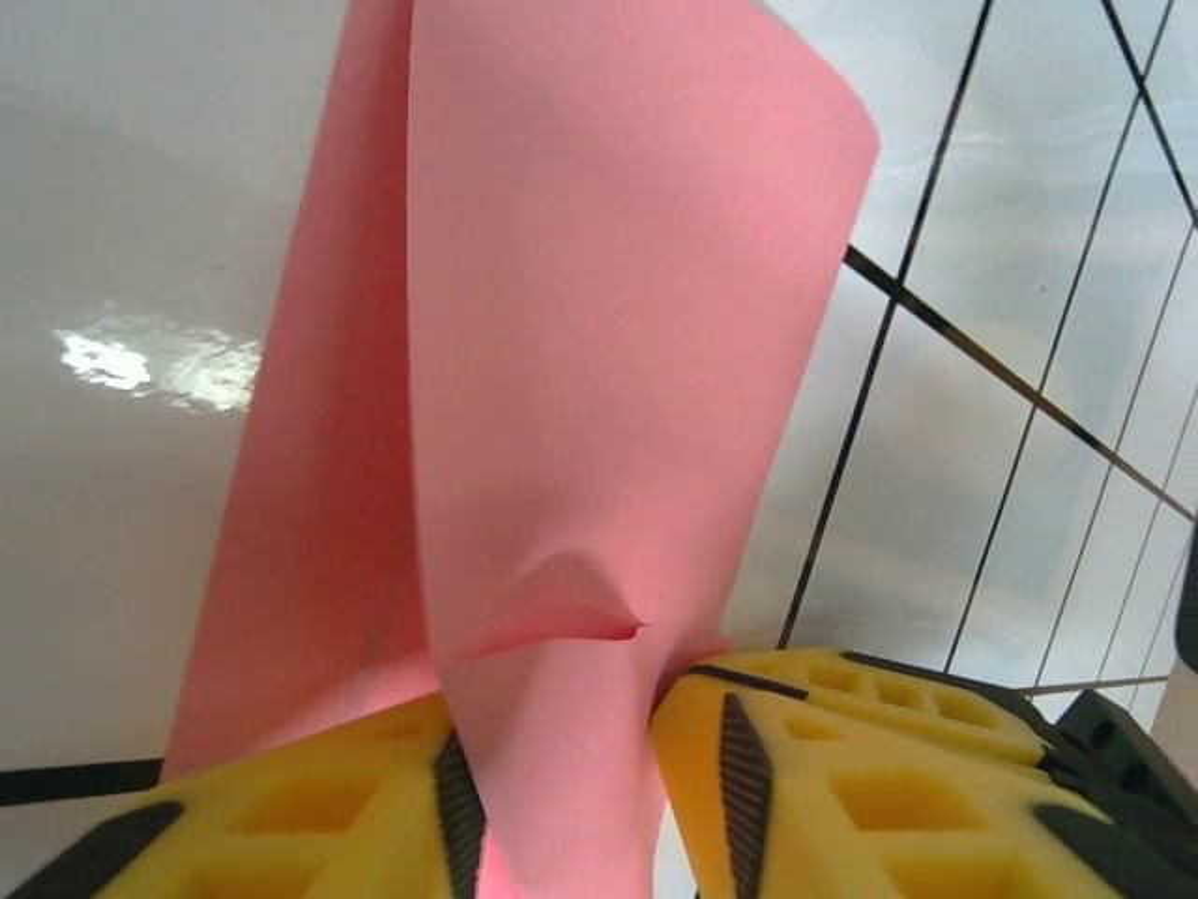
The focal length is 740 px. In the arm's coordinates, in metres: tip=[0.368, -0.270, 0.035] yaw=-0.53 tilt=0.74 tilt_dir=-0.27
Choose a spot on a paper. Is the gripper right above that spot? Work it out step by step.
Paper: pixel (639, 173)
Where the gripper would land: (509, 654)
Gap right in the picture ≈ 0.027 m
Gap up in the picture ≈ 0.068 m
Picture right, in the arm's axes = (cos(yaw), sin(yaw)) = (cos(-0.53), sin(-0.53)) = (0.863, -0.506)
Picture up, in the arm's axes = (-sin(yaw), cos(yaw)) = (0.506, 0.863)
Move = gap right * picture right + gap up * picture up = 0.027 * (0.863, -0.506) + 0.068 * (0.506, 0.863) = (0.058, 0.045) m
Goal = tip + move = (0.368, -0.270) + (0.058, 0.045) = (0.426, -0.225) m
Distance to move = sqrt(0.058^2 + 0.045^2) = 0.073 m
Lined up (within 0.02 m)? 0.073 >= 0.02, so no
